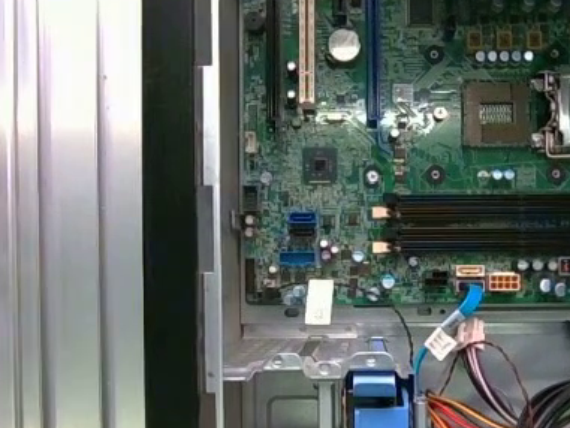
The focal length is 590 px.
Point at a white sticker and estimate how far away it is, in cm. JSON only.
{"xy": [320, 288], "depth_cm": 31.2}
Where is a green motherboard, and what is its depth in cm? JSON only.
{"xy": [397, 48], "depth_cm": 36.6}
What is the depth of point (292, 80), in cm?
36.3
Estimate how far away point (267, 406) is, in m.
0.382
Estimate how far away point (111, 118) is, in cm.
38.7
